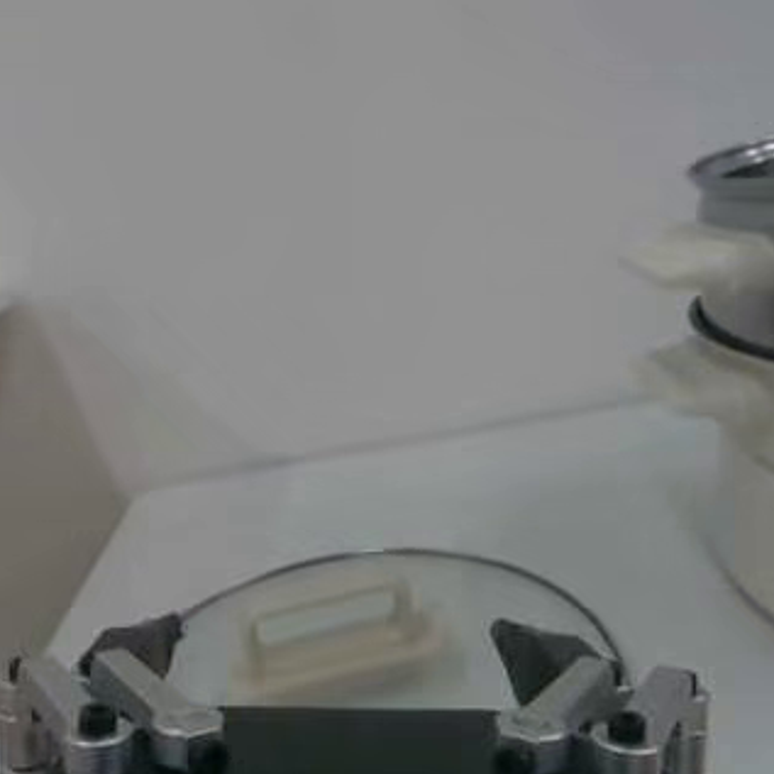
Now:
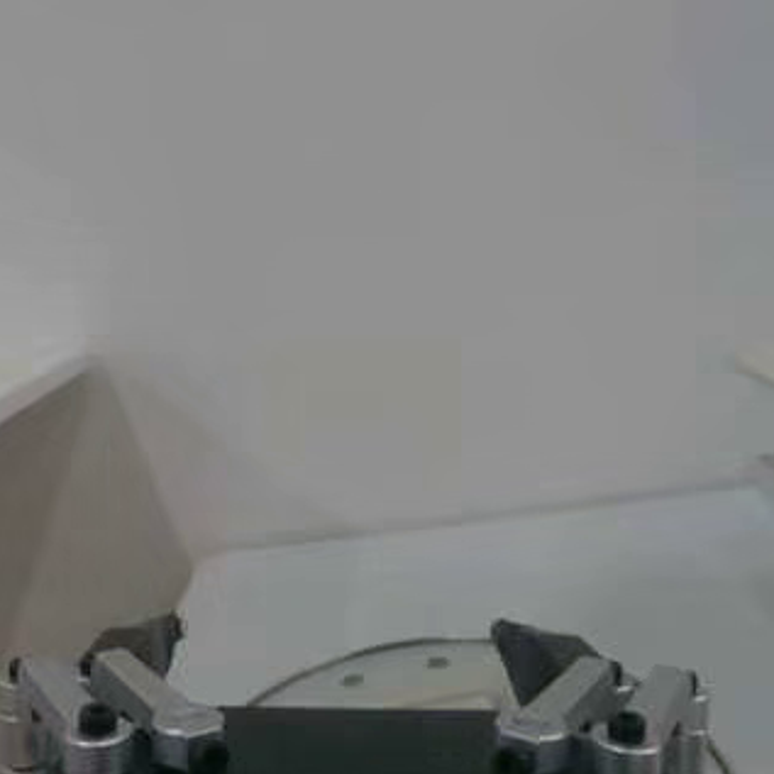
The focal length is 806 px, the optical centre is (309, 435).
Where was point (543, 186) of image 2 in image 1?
[454, 102]
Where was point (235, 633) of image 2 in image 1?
[164, 560]
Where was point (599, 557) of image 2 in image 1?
[518, 470]
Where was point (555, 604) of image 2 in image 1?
[473, 515]
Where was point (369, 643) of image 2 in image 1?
[293, 561]
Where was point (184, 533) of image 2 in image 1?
[116, 469]
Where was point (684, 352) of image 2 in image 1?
[599, 267]
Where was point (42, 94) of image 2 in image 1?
out of view
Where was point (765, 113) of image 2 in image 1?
[670, 21]
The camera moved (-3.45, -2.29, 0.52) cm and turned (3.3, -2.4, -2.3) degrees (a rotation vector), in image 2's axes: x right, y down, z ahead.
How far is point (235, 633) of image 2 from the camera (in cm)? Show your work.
Match in image 1: (164, 560)
Lens distortion: small
Corrected for the turn = (164, 560) rotated by (-3.3, 2.4, 2.3) degrees = (191, 602)
Shift in x = 191 - 235 = -44 px
Pixels from centre = 191 - 309 = -118 px
Depth = (focal length * move right - pixels from centre * move ahead) / shift = (806 * (-3.45) - (-118) * 0.52) / (-44) = (-2780.7 - (-61.36)) / (-44) = -2719.34 / (-44) = 61.8 cm
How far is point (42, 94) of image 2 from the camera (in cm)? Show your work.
Match in image 1: out of view, so can't triangulate
Depth by eye ≈ 63.8 cm
